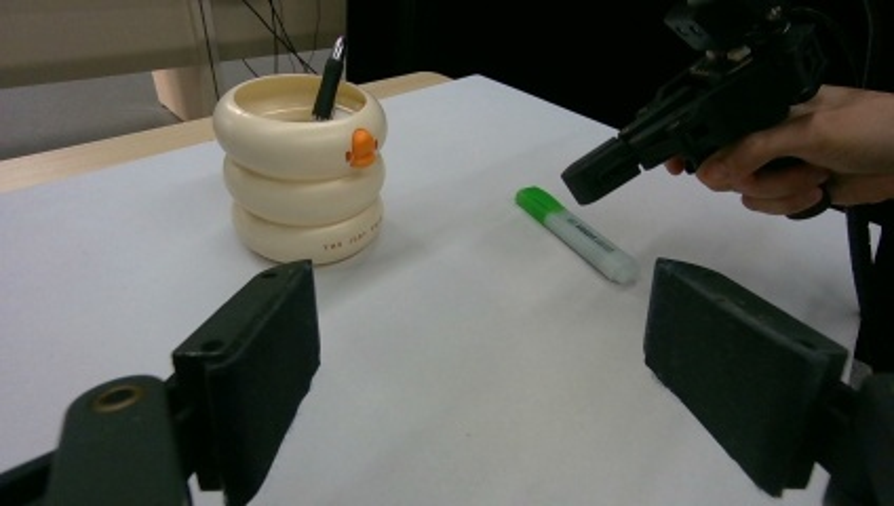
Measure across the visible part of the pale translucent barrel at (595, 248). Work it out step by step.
True size ≈ 8.3 cm
Opposite edges: (550, 215), (636, 279)
Apparent size = √((636 - 550)² + (279 - 215)²) = 107 px
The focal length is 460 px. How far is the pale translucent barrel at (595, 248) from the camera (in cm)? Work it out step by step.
Distance from the camera = focal length × true size / apparent size = 460 × 8.3 / 107 = 35.7 cm
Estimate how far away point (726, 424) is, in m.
0.078
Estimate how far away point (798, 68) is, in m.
0.221
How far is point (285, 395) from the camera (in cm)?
8.3
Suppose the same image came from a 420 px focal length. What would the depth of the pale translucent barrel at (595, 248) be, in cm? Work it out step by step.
Distance from the camera = focal length × true size / apparent size = 420 × 8.3 / 107 = 32.6 cm
